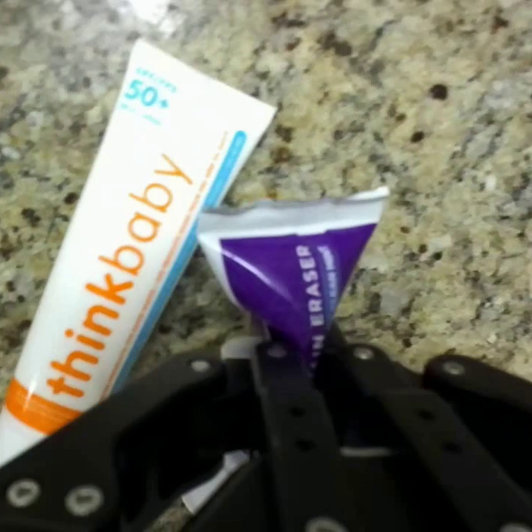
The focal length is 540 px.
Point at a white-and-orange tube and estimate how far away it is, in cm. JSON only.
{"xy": [120, 244], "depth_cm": 17.2}
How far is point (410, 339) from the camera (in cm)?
21.3
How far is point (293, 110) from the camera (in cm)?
18.9
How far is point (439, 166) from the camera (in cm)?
19.9
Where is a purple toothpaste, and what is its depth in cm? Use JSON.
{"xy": [290, 276], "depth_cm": 13.0}
